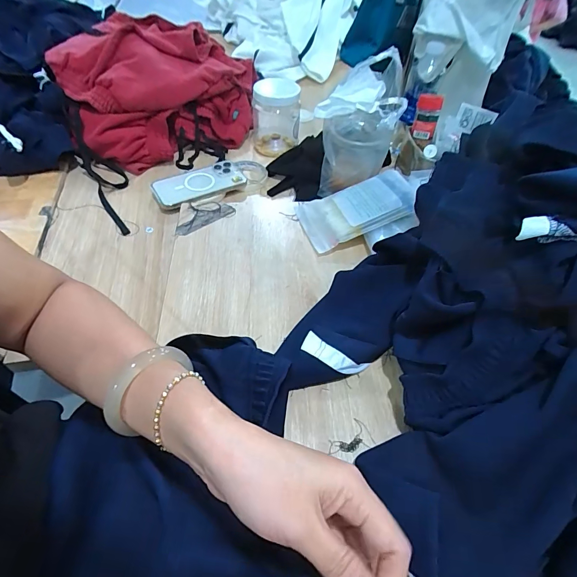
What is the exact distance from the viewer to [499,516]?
297 mm

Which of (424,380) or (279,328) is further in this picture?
(279,328)

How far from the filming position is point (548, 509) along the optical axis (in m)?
0.283

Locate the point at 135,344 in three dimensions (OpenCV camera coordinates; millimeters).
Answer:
(-116, 43, 273)

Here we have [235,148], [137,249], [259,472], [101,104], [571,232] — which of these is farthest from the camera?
[235,148]

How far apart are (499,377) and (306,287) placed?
9.65 inches

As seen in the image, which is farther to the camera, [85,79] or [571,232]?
[85,79]

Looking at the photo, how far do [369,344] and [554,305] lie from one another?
6.89 inches

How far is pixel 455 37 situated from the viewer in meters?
0.639

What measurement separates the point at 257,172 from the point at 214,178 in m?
0.094

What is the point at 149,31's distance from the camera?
71.2cm

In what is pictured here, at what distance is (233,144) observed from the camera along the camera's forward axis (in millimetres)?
757

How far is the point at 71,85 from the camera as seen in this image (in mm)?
668

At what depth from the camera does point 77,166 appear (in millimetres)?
699

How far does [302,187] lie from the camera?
68.2cm

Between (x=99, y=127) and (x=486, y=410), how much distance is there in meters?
0.754

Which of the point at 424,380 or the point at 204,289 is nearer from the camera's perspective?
the point at 424,380

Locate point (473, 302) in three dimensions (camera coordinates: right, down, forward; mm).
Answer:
(172, 13, 333)

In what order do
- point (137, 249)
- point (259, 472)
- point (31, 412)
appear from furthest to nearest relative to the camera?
point (137, 249) > point (31, 412) > point (259, 472)

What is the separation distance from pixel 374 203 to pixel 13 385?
683 mm

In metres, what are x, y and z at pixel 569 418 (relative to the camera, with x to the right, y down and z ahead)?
(0.219, 0.101, 0.280)

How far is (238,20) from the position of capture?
3.613 feet

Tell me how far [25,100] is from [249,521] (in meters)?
0.828
